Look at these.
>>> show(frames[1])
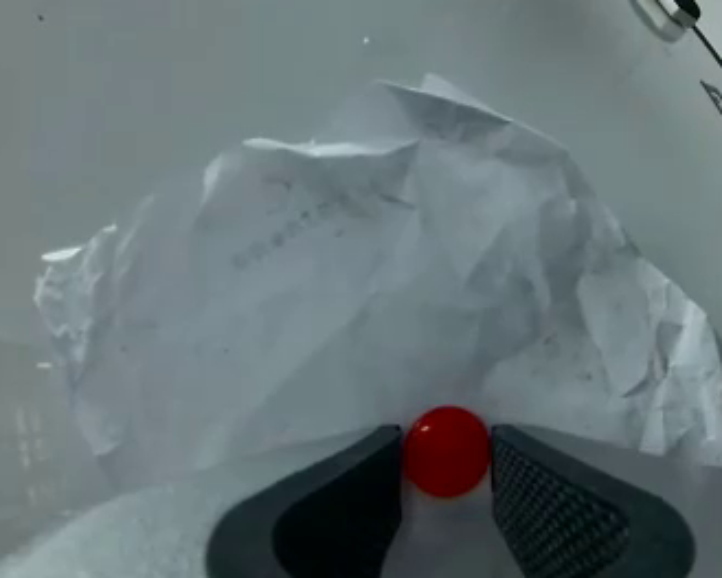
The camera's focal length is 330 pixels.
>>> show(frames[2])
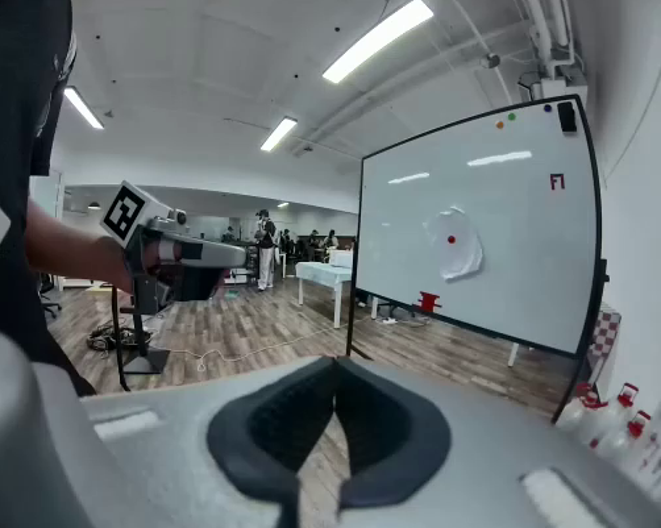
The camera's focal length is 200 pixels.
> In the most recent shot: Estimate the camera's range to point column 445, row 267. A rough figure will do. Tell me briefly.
About 803mm from the camera.
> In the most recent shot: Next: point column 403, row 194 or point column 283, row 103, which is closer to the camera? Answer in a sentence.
Point column 403, row 194 is nearer the lens.
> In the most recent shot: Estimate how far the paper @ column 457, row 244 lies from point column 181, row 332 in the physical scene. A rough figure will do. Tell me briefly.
approx 2879mm
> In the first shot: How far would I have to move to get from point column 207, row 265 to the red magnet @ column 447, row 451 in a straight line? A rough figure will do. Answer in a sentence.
That's roughly 103mm.
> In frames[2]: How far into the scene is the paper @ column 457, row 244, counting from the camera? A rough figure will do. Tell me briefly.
756mm from the camera.
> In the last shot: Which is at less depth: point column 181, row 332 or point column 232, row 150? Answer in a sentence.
Point column 181, row 332 is closer to the camera.
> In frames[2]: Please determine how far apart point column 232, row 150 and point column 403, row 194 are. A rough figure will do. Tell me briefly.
About 4362mm.
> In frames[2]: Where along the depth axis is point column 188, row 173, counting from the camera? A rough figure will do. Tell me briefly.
Maybe 3492mm.
